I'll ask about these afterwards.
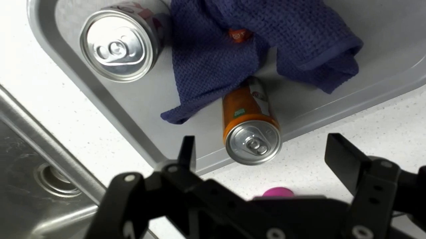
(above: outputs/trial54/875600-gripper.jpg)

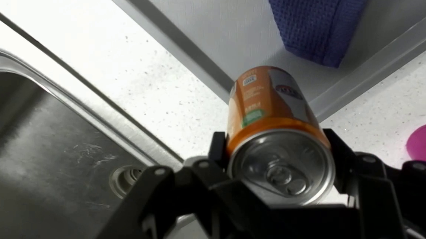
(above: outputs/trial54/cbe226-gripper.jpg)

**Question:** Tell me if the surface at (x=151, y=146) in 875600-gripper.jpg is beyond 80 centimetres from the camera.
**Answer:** No.

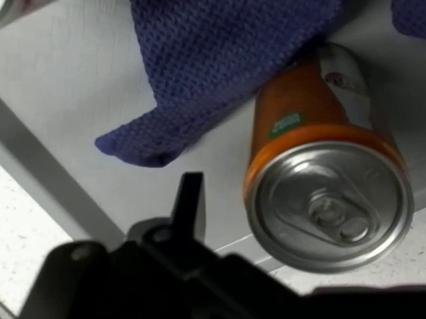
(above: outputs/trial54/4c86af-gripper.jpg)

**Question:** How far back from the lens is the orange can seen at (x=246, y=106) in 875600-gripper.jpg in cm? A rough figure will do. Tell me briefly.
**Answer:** Approximately 24 centimetres.

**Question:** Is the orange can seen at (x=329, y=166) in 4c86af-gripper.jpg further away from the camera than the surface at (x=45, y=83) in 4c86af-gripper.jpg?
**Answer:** No.

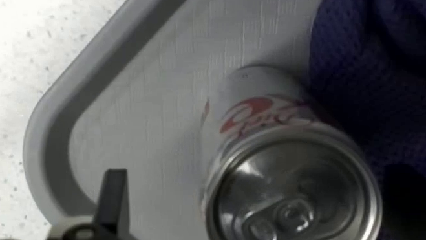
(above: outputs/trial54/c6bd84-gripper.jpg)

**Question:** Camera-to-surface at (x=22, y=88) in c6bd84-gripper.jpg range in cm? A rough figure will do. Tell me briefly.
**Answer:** 24 centimetres.

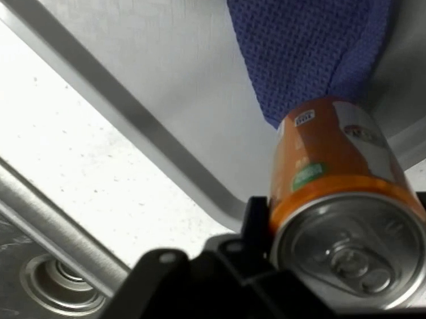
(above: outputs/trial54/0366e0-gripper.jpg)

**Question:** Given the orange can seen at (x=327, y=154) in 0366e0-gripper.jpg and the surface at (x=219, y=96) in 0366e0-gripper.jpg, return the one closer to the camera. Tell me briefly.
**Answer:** Closer: the orange can seen at (x=327, y=154) in 0366e0-gripper.jpg

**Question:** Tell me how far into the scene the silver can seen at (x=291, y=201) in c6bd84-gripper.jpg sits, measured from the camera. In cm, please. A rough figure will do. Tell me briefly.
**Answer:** I'd estimate 15 centimetres.

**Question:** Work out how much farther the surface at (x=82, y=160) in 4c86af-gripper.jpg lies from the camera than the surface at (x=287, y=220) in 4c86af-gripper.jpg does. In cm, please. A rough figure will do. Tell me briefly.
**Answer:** Around 13 centimetres deeper.

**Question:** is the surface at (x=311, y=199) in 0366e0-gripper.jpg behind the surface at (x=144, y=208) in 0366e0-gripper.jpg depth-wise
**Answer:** No.

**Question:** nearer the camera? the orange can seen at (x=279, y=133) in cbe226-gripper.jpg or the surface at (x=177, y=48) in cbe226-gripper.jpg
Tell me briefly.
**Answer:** The orange can seen at (x=279, y=133) in cbe226-gripper.jpg sits closer.

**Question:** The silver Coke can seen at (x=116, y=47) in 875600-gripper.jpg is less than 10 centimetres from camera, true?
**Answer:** No.

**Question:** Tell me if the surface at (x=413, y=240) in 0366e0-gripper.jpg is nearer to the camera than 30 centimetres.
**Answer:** Yes.

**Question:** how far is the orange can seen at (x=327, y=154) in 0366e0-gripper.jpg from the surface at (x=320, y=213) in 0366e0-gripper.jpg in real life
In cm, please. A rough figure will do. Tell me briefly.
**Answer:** I'd say 3 centimetres.

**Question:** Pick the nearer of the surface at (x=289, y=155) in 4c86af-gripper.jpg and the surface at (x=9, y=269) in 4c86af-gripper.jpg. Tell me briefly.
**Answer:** The surface at (x=289, y=155) in 4c86af-gripper.jpg is closer to the camera.

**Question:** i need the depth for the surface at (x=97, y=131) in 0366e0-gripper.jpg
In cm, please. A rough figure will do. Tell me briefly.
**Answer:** Depth: 32 centimetres.

